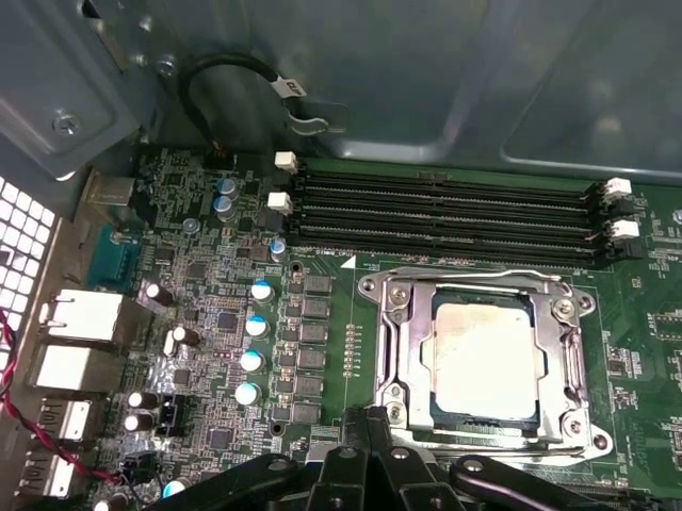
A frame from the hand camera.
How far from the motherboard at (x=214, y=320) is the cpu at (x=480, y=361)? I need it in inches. About 4.4 in.
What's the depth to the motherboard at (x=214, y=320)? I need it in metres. That's 0.179 m.
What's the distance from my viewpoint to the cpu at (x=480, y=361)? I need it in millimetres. About 168 mm from the camera.
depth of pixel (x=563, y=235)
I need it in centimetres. Roughly 19.2 cm from the viewpoint.
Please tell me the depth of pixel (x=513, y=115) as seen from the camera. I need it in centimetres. 17.3 cm.
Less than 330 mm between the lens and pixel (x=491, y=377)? Yep.
